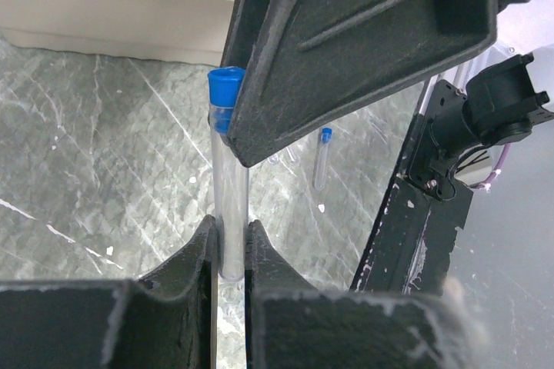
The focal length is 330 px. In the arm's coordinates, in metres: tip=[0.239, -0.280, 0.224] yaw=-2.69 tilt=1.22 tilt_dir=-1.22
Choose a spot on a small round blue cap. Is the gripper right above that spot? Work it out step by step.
Small round blue cap: pixel (327, 136)
Spot straight below the gripper: (187, 265)
Gap right in the image ≈ 0.166 m
Gap up in the image ≈ 0.167 m
Image right, in the arm's axes = (cos(yaw), sin(yaw)) = (cos(-2.69), sin(-2.69)) = (-0.900, -0.436)
Image up, in the arm's axes = (-sin(yaw), cos(yaw)) = (0.436, -0.900)
Move = gap right × image right + gap up × image up = 0.166 × (-0.900, -0.436) + 0.167 × (0.436, -0.900) = (-0.077, -0.223) m
Target = tip + move = (0.239, -0.280) + (-0.077, -0.223) = (0.162, -0.503) m
Length of the move = √((-0.077)² + (-0.223)²) = 0.236 m
Lined up (within 0.02 m)? 0.236 ≥ 0.02, so no
